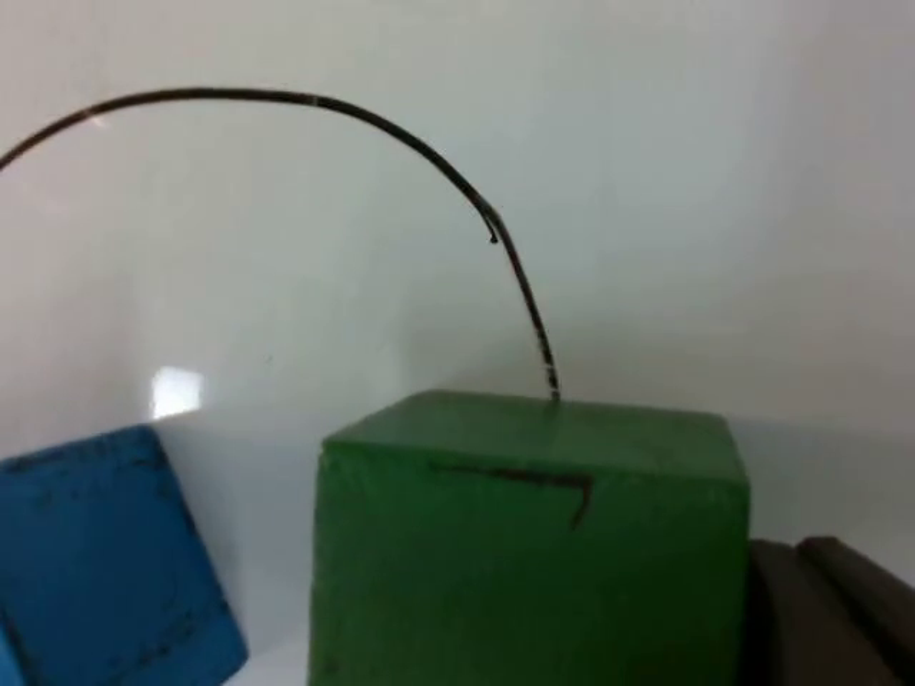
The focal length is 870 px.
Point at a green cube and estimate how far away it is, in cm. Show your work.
Location: (506, 542)
Endpoints: (316, 538), (747, 538)
Apparent size = 747 - 316 = 431 px
Physical size ≈ 4.9 cm
Distance = focal length · physical size / apparent size = 870 · 4.9 / 431 = 9.9 cm
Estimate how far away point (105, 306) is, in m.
0.171
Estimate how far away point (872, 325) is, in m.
0.137
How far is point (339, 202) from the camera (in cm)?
15.7
